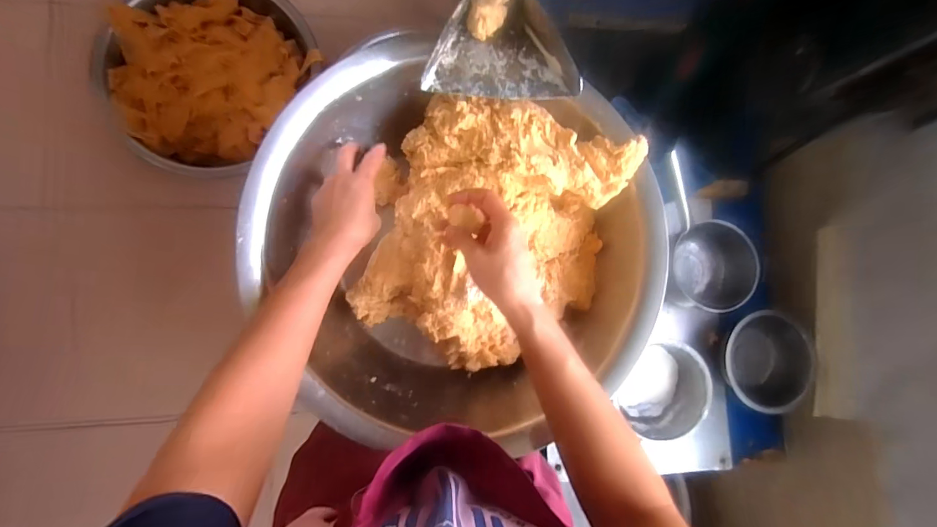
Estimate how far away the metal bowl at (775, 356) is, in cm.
81.7
